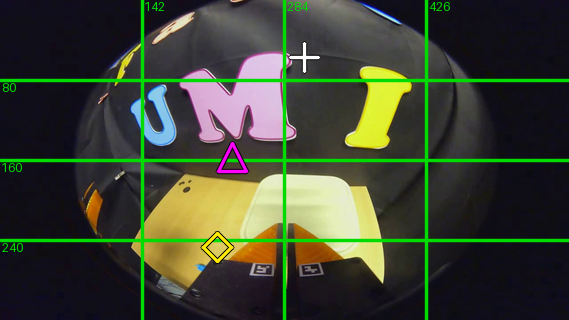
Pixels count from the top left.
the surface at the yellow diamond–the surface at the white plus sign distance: 70.6cm.
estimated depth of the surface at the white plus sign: 23.7cm.
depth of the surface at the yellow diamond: 39.8cm.
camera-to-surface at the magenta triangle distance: 53.7cm.
